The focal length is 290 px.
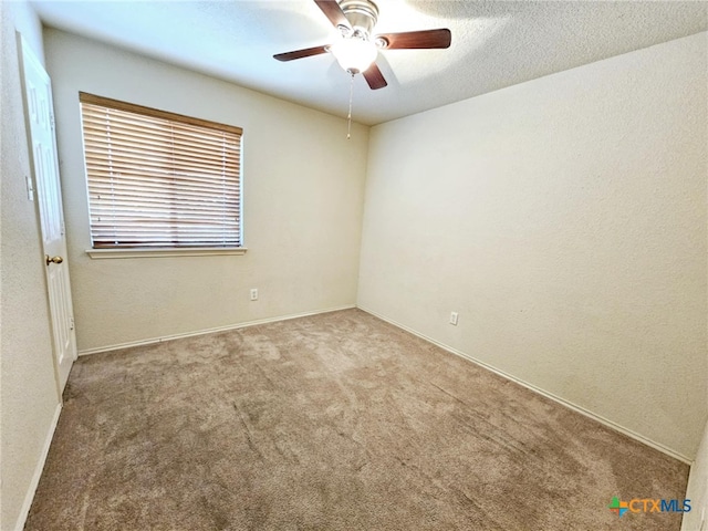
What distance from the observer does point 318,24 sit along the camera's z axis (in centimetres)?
175

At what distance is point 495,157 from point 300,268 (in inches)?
90.8

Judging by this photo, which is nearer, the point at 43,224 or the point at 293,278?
the point at 43,224

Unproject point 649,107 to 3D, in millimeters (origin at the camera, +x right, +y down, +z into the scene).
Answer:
(1759, -937, 1753)

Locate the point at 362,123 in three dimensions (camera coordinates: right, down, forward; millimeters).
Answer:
(101, -1737, 3604)

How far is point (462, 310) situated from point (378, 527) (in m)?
1.94

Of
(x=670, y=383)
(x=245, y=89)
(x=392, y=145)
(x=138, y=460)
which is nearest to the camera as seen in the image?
(x=138, y=460)

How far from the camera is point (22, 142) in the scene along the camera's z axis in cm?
143

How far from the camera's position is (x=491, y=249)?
2.56m

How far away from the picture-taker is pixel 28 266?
139 centimetres

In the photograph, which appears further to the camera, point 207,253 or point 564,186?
point 207,253

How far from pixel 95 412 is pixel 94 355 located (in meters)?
0.83

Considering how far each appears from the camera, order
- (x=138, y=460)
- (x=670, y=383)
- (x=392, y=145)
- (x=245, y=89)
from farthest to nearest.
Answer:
(x=392, y=145)
(x=245, y=89)
(x=670, y=383)
(x=138, y=460)

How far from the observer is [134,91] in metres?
2.29

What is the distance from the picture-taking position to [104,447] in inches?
60.5

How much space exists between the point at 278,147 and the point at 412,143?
56.2 inches

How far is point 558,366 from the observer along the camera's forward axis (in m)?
2.21

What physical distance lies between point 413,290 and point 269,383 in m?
1.79

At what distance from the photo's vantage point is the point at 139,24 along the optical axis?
1.86 m

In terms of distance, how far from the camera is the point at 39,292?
4.99 ft

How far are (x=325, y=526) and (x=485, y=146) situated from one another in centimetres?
280

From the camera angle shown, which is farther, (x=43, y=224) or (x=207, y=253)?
(x=207, y=253)

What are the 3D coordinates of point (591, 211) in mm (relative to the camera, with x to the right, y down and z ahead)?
(1611, -364, 2002)
